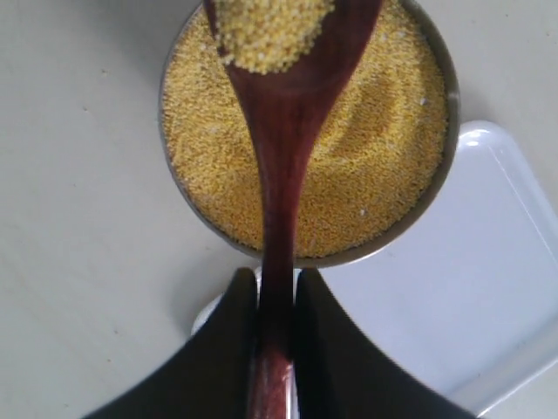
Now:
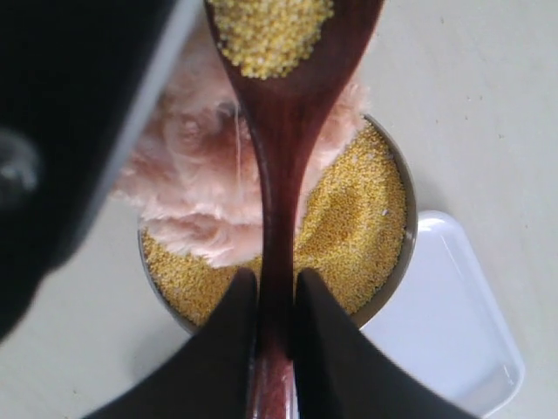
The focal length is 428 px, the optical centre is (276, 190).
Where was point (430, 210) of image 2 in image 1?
[474, 121]
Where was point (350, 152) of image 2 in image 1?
[378, 30]
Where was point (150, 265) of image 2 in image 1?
[176, 169]
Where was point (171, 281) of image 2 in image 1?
[199, 187]
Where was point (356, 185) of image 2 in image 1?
[387, 70]
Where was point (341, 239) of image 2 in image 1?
[376, 135]
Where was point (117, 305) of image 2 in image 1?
[152, 240]
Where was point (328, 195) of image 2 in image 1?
[358, 86]
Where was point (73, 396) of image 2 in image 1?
[116, 338]
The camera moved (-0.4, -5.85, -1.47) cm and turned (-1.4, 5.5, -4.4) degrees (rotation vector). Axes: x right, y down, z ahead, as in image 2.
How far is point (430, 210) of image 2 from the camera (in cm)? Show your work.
Match in image 1: (474, 121)
Lens distortion: small
Corrected for the turn = (474, 121) rotated by (1.4, -5.5, 4.4) degrees = (432, 126)
Disparity in y = 126 - 210 = -84 px
Pixels from centre = 126 - 190 = -64 px
Depth = (focal length × move down - pixels from centre × move ahead) / disparity = (428 × (-5.85) - (-64) × (-1.47)) / (-84) = (-2503.8 - 94.08) / (-84) = -2597.88 / (-84) = 30.9 cm
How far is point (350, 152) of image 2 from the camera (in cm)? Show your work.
Match in image 1: (378, 30)
Lens distortion: small
Corrected for the turn = (378, 30) rotated by (1.4, -5.5, 4.4) degrees = (348, 28)
Disparity in y = 28 - 152 = -124 px
Pixels from centre = 28 - 190 = -162 px
Depth = (focal length × move down - pixels from centre × move ahead) / disparity = (428 × (-5.85) - (-162) × (-1.47)) / (-124) = (-2503.8 - 238.14) / (-124) = -2741.94 / (-124) = 22.1 cm
